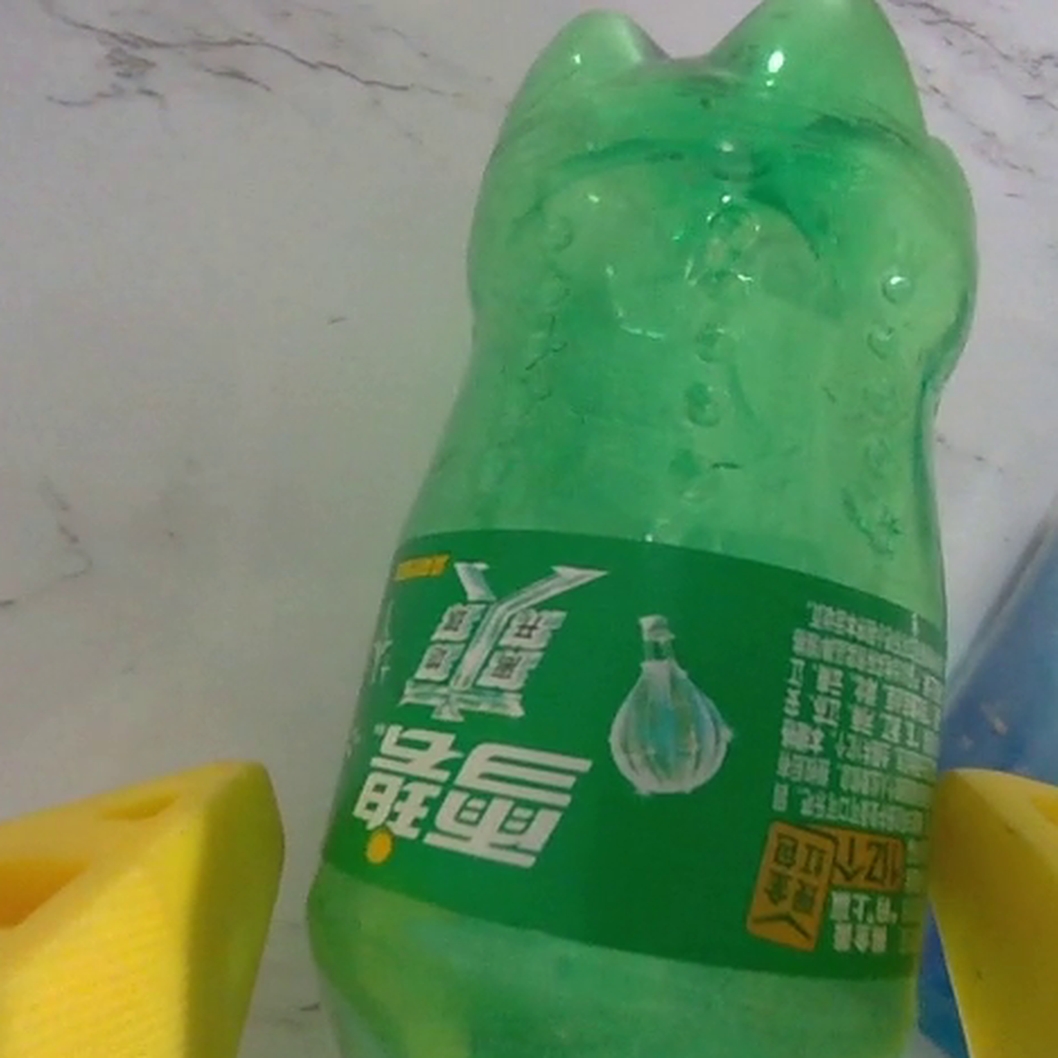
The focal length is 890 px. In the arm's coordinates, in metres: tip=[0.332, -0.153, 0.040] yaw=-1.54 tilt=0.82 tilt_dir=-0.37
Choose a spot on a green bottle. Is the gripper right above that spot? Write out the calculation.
Green bottle: pixel (626, 856)
Going straight down, the gripper lands at: (603, 812)
Error right in the picture ≈ -0.010 m (measured parallel to the ground, though from here the point appears right of the landing spot)
Error up in the picture ≈ -0.001 m
Picture right, in the arm's axes = (cos(yaw), sin(yaw)) = (cos(-1.54), sin(-1.54)) = (0.031, -1.000)
Picture up, in the arm's axes = (-sin(yaw), cos(yaw)) = (1.000, 0.031)
Move = error right × picture right + error up × picture up = -0.010 × (0.031, -1.000) + (-0.001) × (1.000, 0.031) = (-0.001, 0.010) m
Target = tip + move = (0.332, -0.153) + (-0.001, 0.010) = (0.331, -0.143) m
Distance to move = √((-0.001)² + 0.010²) = 0.010 m
Lined up (within 0.02 m)? 0.010 < 0.02, so yes
